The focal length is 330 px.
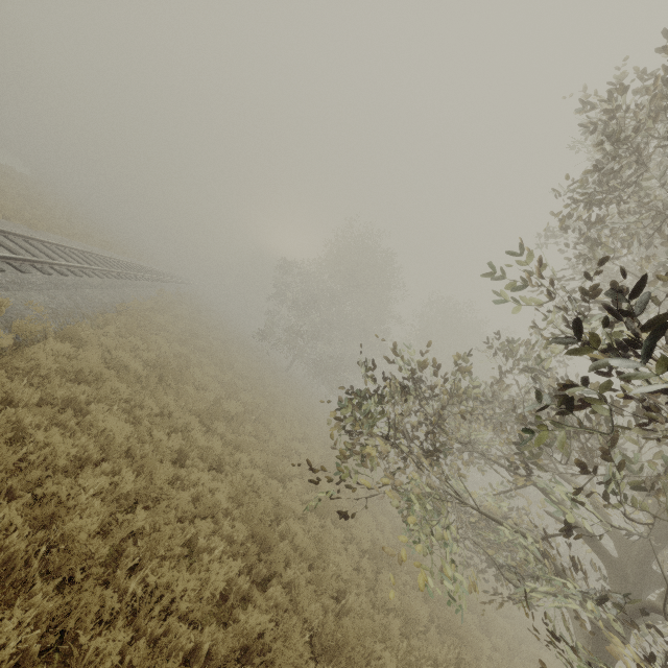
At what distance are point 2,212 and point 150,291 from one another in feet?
28.3

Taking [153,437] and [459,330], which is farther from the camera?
[459,330]

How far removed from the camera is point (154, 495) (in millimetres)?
5570

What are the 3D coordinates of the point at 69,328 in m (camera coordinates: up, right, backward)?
(0.14, -6.57, -8.29)

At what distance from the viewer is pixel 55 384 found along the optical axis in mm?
6324

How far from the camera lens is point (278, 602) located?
18.5ft

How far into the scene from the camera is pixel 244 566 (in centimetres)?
605

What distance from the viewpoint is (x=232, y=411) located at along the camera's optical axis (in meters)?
12.1

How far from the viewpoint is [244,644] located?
4562mm

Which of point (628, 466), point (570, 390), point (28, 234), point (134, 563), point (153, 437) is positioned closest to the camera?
point (570, 390)

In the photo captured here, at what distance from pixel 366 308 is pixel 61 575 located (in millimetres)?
32227

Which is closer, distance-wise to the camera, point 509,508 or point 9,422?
point 9,422

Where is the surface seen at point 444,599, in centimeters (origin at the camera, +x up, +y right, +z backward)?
(-830, 344, -1044)

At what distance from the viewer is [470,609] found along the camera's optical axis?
456 inches

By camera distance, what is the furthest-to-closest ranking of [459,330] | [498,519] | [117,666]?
[459,330] > [498,519] > [117,666]

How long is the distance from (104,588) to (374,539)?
8.50m

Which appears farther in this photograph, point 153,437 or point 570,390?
point 153,437

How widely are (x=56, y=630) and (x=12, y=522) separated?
129cm

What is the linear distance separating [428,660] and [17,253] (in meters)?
15.0

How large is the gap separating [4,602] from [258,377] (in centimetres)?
1849
